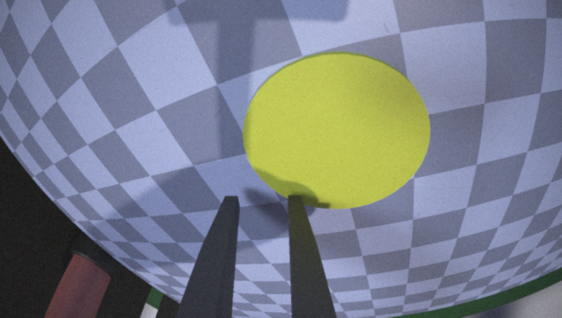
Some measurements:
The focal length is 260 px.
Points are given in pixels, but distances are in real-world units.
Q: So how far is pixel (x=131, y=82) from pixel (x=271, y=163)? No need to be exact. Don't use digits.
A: Eighty-five millimetres
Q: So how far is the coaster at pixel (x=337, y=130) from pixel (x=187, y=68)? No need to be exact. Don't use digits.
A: Seventy-two millimetres
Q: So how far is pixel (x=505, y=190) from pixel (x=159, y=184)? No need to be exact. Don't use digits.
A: Two hundred thirty-six millimetres
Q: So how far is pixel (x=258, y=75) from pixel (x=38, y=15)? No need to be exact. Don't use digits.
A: One hundred forty-four millimetres
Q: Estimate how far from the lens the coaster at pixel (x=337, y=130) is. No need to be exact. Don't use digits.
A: One hundred eleven millimetres
